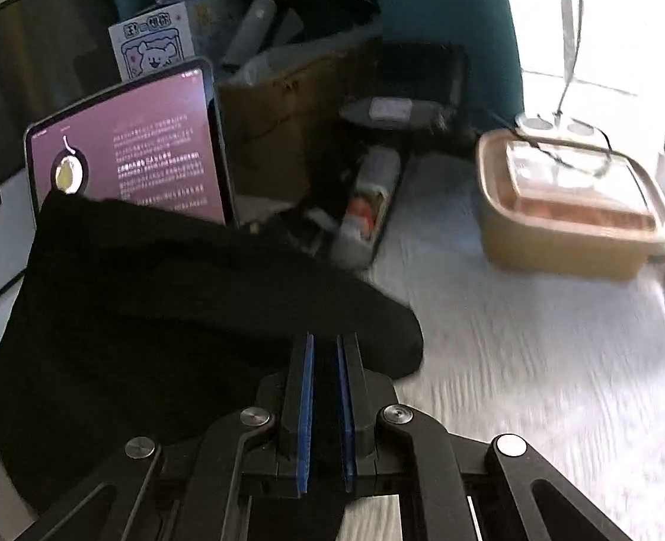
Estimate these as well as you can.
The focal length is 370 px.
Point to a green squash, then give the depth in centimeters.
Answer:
I can't see the green squash here.
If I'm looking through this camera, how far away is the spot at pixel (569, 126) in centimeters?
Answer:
Around 26cm.
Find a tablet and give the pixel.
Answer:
(136, 159)
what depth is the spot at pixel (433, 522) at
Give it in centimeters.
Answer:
5cm.
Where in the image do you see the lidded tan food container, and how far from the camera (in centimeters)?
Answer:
(563, 213), 21cm
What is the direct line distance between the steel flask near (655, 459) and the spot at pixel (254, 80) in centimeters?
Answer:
I don't see any steel flask in this image.
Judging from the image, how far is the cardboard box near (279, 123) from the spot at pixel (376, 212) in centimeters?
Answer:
approx 11cm
